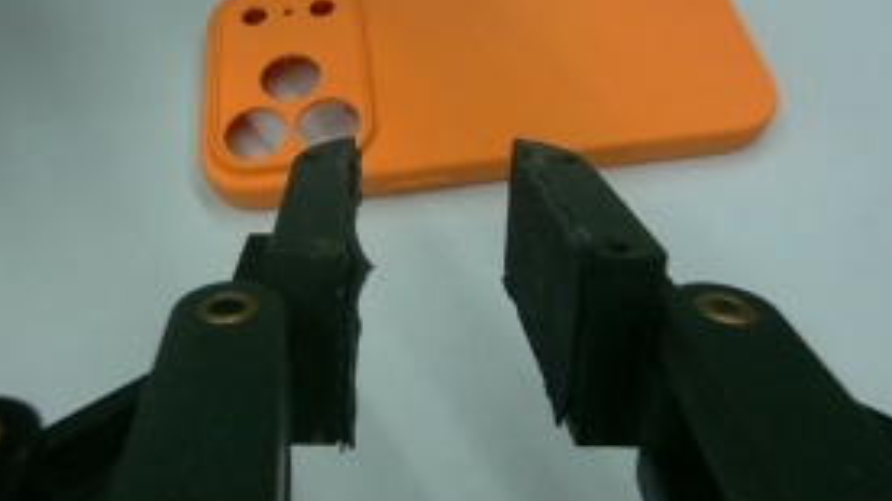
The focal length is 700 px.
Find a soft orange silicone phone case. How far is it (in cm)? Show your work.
Pixel: (576, 50)
Opposite edges: (205, 104), (747, 38)
Apparent size = √((747 - 205)² + (104 - 38)²) = 546 px
True size ≈ 14.9 cm
Distance from the camera = focal length × true size / apparent size = 700 × 14.9 / 546 = 19.1 cm
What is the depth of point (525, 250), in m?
0.095
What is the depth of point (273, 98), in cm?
19.1
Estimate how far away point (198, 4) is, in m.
0.228
